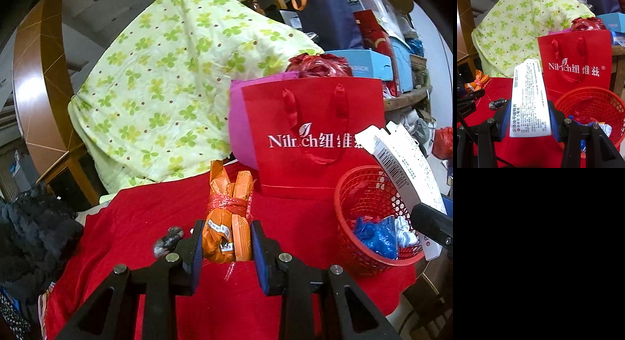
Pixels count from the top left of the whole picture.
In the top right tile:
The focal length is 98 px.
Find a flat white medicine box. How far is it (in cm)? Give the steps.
Position in the image: (530, 99)
Edge pixels: (511, 98), (546, 97)
Apparent span = √((546 - 511)² + (98 - 97)²) = 35 px
True span ≈ 4.2 cm
Distance from the camera = focal length · true span / apparent span = 98 · 4.2 / 35 = 11.8 cm
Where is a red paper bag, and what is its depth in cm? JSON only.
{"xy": [574, 59], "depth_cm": 35.4}
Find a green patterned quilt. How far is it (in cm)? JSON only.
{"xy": [518, 28], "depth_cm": 106.4}
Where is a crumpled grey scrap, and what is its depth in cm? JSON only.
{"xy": [496, 103], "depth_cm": 56.8}
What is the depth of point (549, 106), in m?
0.106
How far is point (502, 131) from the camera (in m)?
0.071
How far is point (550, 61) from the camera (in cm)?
46.0
